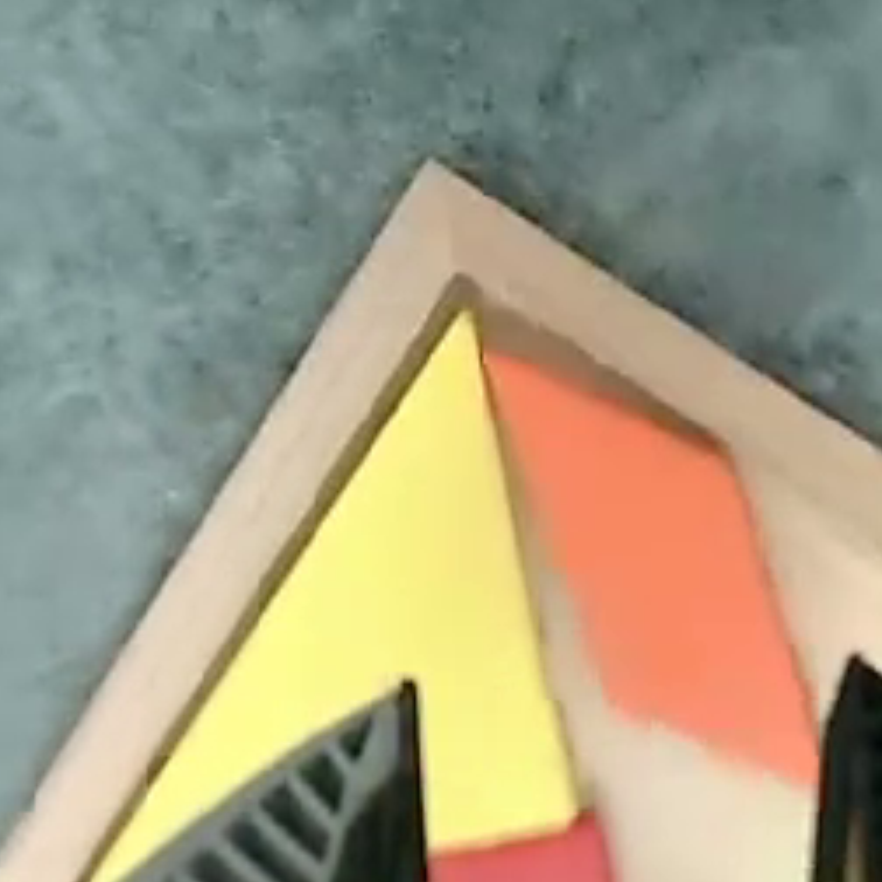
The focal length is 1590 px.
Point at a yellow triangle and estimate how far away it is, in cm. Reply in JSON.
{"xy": [404, 586], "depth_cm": 19.3}
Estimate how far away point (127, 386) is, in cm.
19.1
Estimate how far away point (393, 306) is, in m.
0.18
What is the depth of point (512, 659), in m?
0.19
